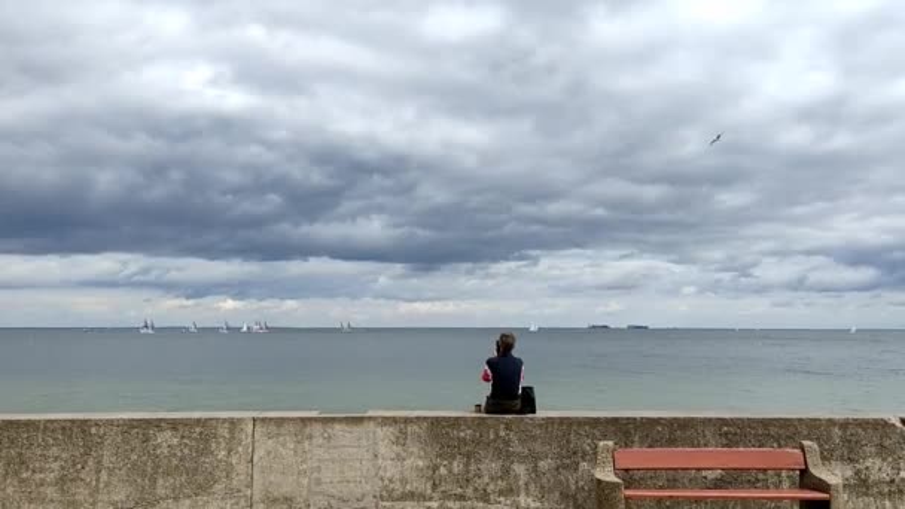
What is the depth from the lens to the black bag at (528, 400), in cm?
680.5
